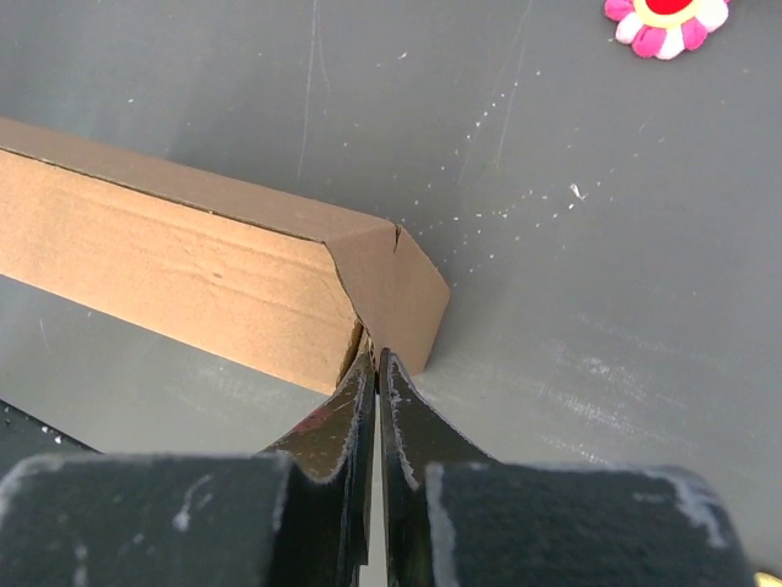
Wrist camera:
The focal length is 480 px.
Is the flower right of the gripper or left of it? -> Right
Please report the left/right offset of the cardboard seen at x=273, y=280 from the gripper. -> 35 millimetres left
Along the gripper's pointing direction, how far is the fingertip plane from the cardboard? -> 25 millimetres
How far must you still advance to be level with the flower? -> 241 millimetres
